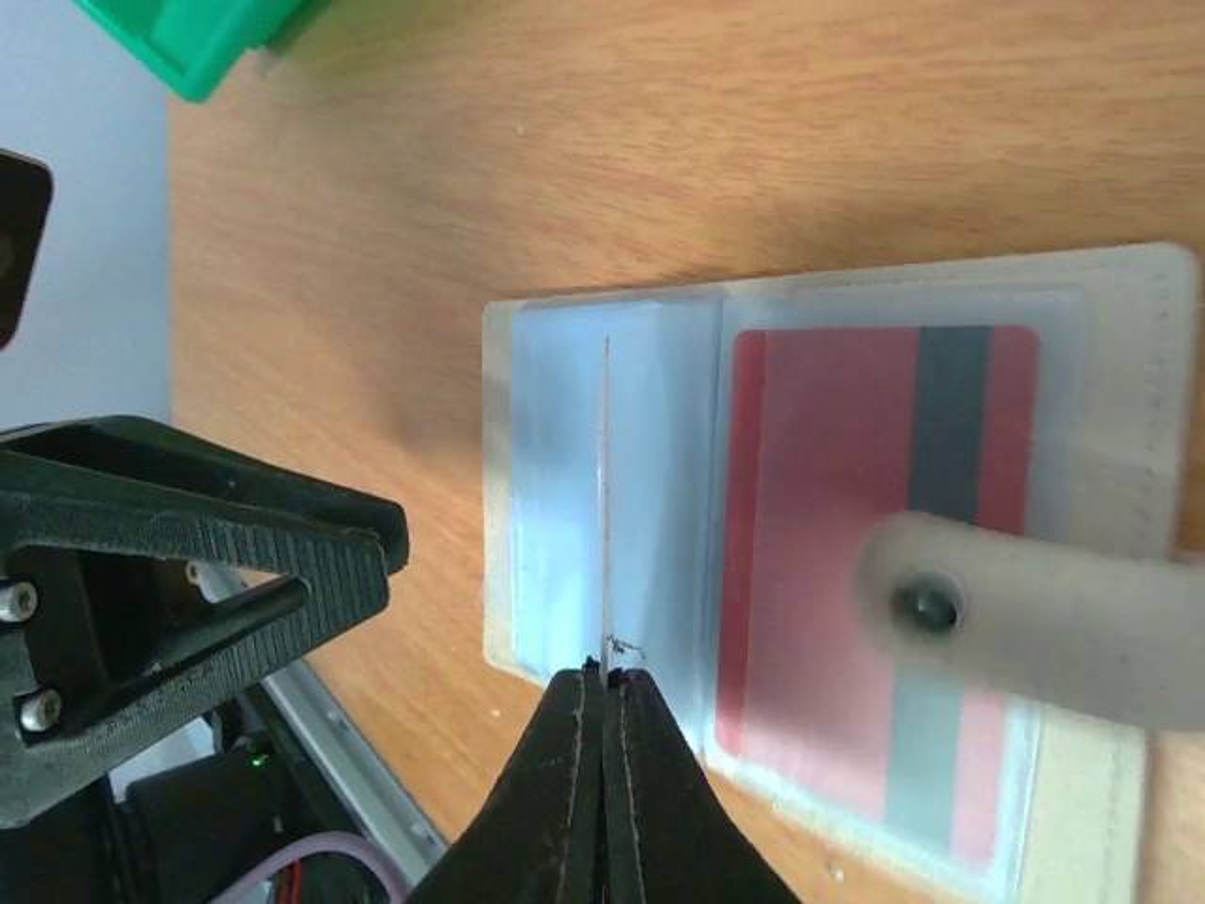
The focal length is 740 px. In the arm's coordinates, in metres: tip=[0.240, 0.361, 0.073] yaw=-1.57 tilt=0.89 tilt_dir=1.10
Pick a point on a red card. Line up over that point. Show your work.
Red card: at (848, 547)
Where the gripper would land: (836, 616)
Gap right in the picture ~ 0.002 m
Gap up in the picture ~ 0.014 m
Picture right, in the arm's axes = (cos(yaw), sin(yaw)) = (cos(-1.57), sin(-1.57)) = (0.001, -1.000)
Picture up, in the arm's axes = (-sin(yaw), cos(yaw)) = (1.000, 0.001)
Move = gap right * picture right + gap up * picture up = 0.002 * (0.001, -1.000) + 0.014 * (1.000, 0.001) = (0.014, -0.002) m
Target = tip + move = (0.240, 0.361) + (0.014, -0.002) = (0.254, 0.359) m
Distance to move = sqrt(0.014**2 + (-0.002)**2) = 0.014 m
Already lined up (within 0.02 m)? 0.014 < 0.02, so yes
